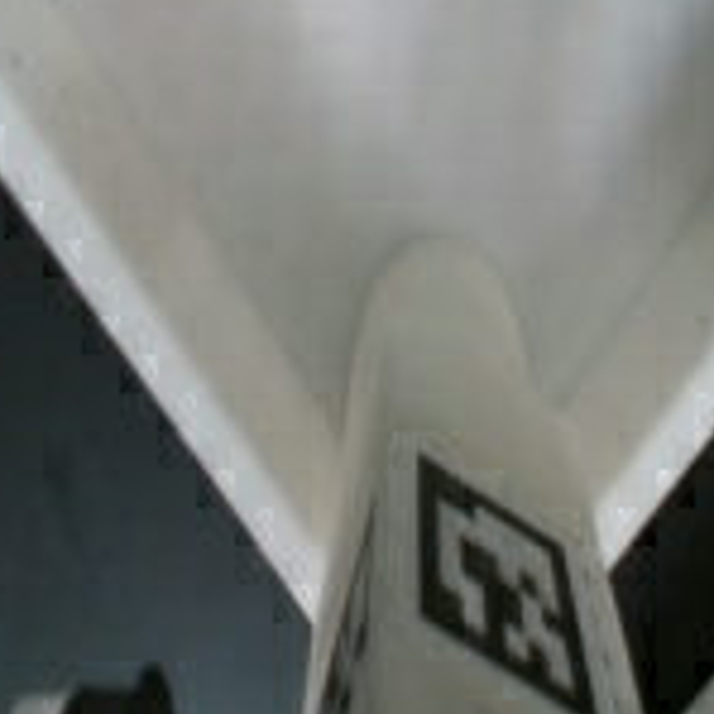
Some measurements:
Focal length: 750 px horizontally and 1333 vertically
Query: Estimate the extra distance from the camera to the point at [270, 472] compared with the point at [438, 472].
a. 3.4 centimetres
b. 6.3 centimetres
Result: a
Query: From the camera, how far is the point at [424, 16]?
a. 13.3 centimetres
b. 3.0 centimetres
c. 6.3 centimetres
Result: a
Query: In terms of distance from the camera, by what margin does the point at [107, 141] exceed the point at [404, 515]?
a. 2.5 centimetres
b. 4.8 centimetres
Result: b
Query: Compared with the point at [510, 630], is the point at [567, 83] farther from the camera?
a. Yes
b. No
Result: a
